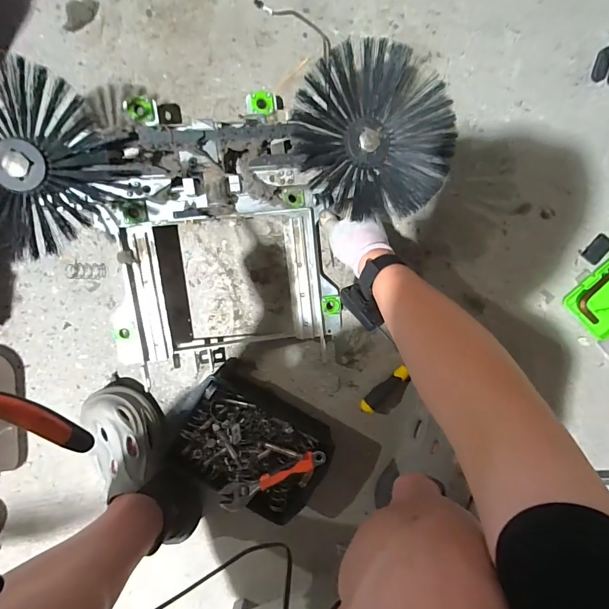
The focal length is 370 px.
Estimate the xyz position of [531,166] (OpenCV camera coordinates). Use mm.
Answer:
(358, -217, 580)

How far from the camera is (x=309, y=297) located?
2.002ft

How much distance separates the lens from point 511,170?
59.2cm

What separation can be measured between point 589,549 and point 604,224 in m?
0.564

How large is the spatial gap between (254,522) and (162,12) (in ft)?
2.936

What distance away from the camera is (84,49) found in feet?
1.888

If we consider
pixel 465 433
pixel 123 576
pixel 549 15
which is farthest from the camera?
pixel 549 15

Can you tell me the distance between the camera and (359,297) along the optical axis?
498 mm

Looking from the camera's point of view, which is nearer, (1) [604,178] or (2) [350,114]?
(2) [350,114]

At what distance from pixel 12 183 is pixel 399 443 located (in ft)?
2.172

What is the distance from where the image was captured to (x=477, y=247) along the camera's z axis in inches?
24.05

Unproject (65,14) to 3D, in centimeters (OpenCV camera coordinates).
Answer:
(-36.7, -44.6, 56.5)

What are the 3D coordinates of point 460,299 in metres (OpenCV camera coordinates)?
(0.267, -0.008, 0.629)

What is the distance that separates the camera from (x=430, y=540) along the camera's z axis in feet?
0.935

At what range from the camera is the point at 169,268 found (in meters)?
0.630

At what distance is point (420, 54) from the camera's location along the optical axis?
569mm

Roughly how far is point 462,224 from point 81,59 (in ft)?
2.164

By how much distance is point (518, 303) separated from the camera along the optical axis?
2.073 feet

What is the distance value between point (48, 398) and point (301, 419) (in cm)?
46.6

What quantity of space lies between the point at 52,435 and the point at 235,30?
0.609 meters

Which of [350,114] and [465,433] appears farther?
[350,114]

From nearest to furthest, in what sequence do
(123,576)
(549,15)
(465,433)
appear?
(465,433), (123,576), (549,15)

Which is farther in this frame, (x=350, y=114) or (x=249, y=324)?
(x=249, y=324)
